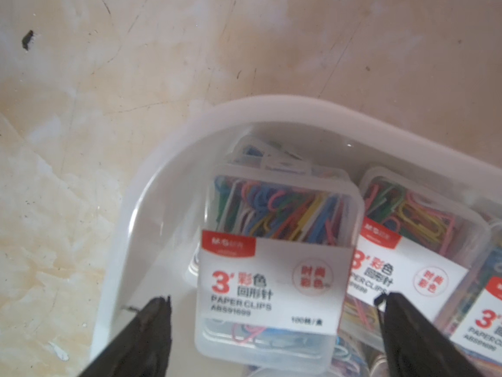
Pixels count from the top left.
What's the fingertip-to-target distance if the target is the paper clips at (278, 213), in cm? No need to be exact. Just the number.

3

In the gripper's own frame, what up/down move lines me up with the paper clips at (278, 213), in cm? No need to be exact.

up: 3

